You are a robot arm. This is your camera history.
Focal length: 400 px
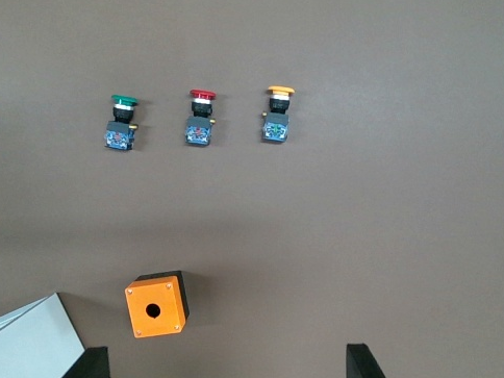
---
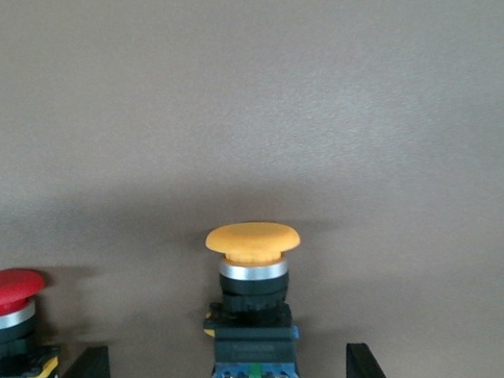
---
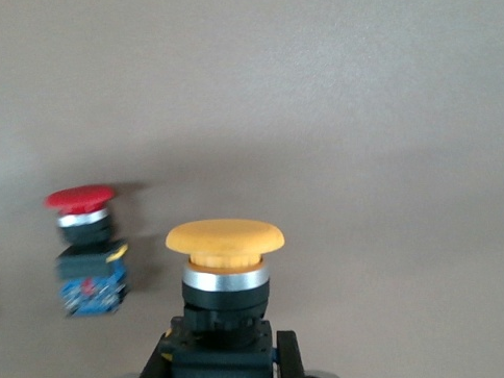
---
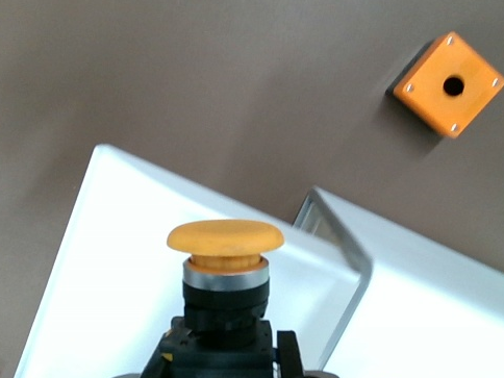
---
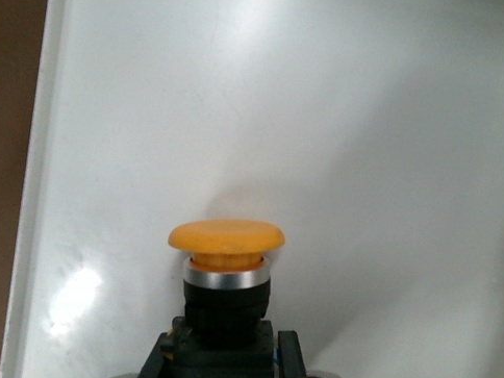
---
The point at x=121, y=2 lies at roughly 15.9 centimetres from the camera.
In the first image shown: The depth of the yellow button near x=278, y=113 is 58.6 centimetres.
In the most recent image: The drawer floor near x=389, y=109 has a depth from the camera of 16.1 centimetres.
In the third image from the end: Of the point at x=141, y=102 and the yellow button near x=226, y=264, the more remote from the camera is the point at x=141, y=102.
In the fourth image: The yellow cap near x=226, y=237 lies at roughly 13.1 centimetres from the camera.
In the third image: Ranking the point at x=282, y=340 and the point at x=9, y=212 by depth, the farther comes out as the point at x=9, y=212.
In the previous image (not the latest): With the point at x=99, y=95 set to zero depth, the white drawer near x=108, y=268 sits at -19.3 centimetres.
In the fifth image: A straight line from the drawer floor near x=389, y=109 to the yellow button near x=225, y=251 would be 8.7 centimetres long.
